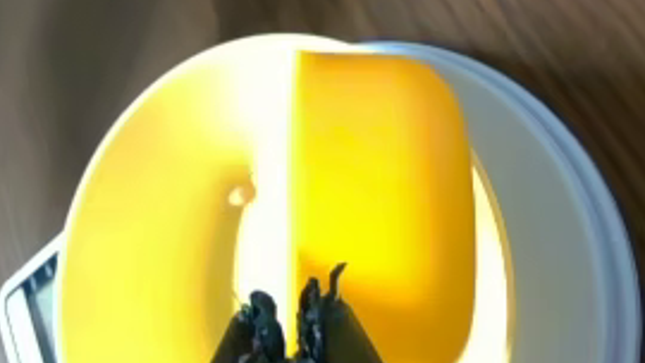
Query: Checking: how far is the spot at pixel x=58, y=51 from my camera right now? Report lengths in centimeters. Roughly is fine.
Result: 34
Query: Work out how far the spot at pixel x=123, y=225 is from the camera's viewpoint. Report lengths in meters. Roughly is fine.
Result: 0.23
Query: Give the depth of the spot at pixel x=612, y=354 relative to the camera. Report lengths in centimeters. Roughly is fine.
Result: 19
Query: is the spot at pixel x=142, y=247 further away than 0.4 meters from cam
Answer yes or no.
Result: No.
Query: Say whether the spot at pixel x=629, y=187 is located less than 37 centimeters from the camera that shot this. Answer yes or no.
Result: Yes.
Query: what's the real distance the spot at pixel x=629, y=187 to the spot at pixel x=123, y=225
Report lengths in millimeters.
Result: 145
